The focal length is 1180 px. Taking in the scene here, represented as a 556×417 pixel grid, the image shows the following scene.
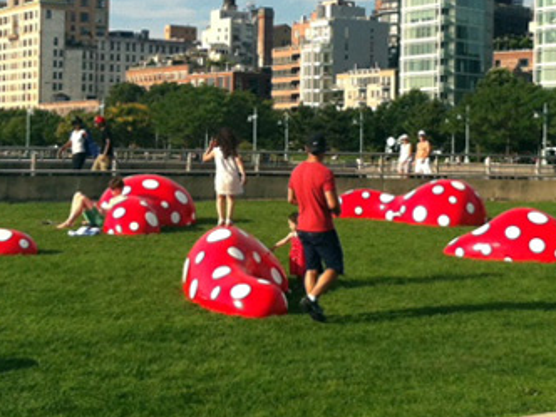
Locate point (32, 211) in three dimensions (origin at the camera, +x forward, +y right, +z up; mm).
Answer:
(26839, -5540, -67)

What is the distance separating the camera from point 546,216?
19.5m

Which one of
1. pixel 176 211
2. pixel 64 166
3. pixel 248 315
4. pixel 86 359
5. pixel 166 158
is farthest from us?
pixel 166 158

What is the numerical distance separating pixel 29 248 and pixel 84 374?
8.68 metres

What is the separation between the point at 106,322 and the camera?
1193 centimetres

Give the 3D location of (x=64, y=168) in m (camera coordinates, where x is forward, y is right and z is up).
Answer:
(36.01, -6.49, 1.23)

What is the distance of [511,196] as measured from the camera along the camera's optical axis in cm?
4084

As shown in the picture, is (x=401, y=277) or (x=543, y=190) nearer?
(x=401, y=277)

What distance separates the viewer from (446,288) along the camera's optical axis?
1524cm

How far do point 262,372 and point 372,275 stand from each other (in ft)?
23.1

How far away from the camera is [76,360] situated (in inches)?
390

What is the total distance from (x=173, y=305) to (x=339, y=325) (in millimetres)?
2005

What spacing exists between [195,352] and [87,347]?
95 cm

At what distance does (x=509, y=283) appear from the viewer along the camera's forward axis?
1588 cm

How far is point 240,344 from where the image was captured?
11010 mm

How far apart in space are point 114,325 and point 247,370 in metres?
2.45

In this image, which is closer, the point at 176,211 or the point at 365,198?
the point at 176,211

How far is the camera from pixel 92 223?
69.7ft

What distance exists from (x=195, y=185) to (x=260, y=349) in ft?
80.4

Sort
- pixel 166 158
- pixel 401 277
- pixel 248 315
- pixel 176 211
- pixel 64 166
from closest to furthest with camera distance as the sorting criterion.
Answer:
pixel 248 315, pixel 401 277, pixel 176 211, pixel 64 166, pixel 166 158

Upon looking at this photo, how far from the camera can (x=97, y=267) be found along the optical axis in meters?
16.4

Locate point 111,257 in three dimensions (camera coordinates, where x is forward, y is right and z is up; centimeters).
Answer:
(1771, -248, -71)

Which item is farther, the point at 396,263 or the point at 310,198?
the point at 396,263
